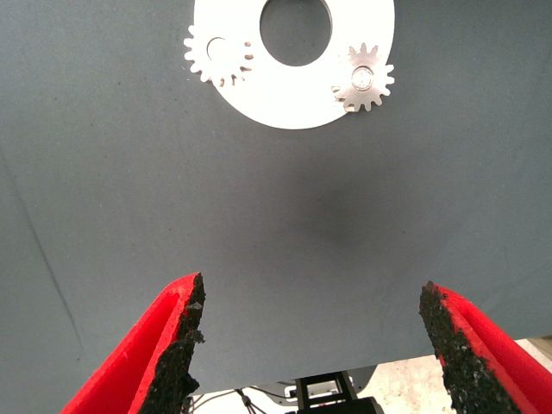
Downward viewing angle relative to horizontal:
72°
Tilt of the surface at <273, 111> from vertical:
88°
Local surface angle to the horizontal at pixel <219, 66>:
17°
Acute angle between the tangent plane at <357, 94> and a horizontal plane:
27°
